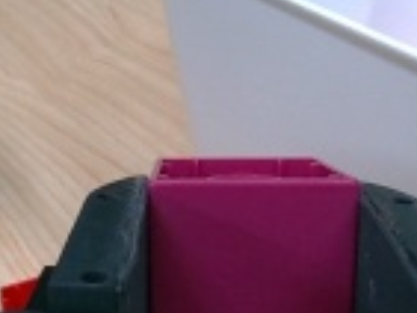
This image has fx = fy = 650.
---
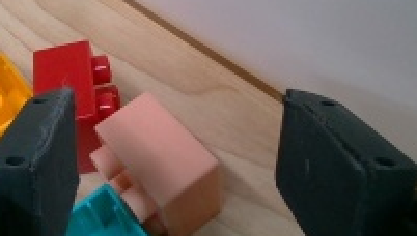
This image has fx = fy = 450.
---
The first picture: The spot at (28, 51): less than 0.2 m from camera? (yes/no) No
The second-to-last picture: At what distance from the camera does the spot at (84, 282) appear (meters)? Around 0.074 m
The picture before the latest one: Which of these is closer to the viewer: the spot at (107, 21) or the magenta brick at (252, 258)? The magenta brick at (252, 258)
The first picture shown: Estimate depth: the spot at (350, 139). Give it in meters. Around 0.182 m
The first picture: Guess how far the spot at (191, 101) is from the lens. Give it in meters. Around 0.260 m
